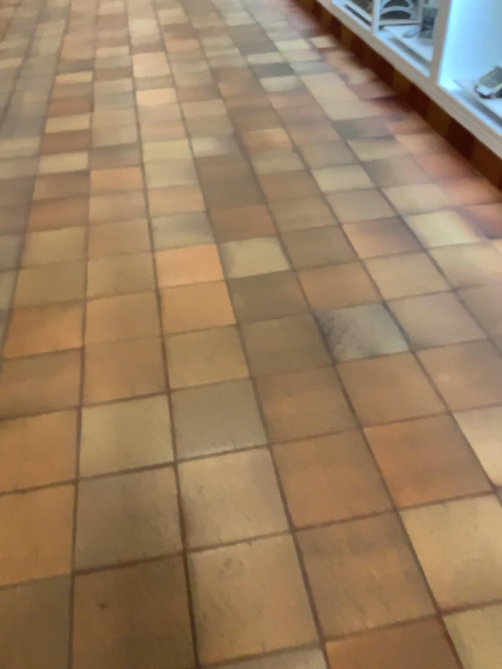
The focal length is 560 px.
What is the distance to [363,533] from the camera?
1.31 m

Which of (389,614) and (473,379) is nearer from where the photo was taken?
(389,614)

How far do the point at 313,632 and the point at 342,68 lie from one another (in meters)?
3.48

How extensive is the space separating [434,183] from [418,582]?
1816 mm

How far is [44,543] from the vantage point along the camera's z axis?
1319 mm

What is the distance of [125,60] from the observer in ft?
13.1

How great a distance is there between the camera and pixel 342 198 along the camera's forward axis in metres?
2.44

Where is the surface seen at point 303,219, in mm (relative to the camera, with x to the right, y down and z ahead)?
(221, -447, 2330)

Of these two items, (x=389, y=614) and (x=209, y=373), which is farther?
(x=209, y=373)

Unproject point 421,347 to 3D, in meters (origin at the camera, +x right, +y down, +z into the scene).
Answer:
(0.53, 0.06, 1.75)

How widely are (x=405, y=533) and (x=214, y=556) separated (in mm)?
443

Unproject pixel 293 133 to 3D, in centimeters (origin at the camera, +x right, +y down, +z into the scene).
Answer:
(23, -102, 295)

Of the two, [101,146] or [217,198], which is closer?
[217,198]

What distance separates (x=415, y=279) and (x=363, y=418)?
0.67 metres

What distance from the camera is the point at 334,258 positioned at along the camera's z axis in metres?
2.12

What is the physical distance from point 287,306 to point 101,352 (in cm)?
63

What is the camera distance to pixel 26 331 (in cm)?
188

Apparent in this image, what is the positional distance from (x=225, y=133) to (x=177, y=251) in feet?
3.57

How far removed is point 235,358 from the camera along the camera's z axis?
5.73 ft

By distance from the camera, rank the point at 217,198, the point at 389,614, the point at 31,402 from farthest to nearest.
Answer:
the point at 217,198, the point at 31,402, the point at 389,614

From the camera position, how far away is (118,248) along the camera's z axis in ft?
7.30

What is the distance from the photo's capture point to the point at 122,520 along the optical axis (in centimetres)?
136

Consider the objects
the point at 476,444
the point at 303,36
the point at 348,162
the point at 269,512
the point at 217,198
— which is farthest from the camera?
the point at 303,36
